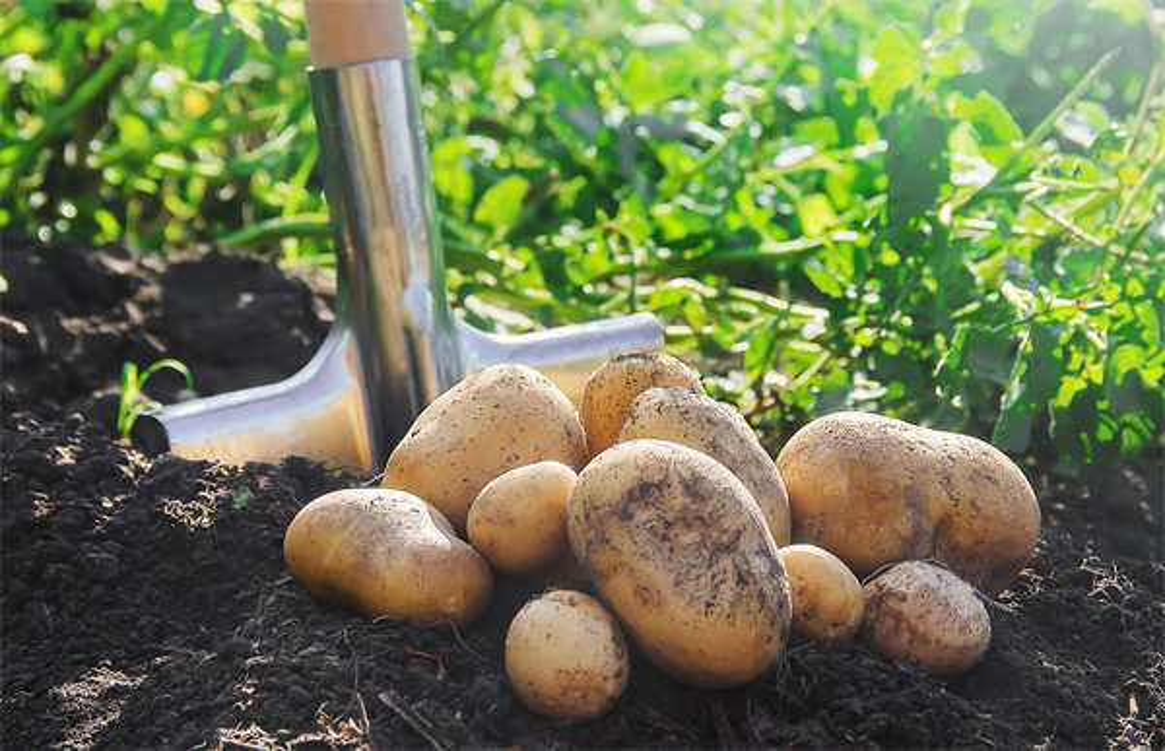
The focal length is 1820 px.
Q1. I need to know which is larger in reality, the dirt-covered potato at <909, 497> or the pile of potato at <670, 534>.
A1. The pile of potato, in real size.

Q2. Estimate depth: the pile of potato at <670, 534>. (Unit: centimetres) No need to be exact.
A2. Around 62 centimetres.

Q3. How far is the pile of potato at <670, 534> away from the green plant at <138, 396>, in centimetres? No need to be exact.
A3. Just about 40 centimetres.

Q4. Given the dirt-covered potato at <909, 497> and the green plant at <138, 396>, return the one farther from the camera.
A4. The green plant is the more distant one.

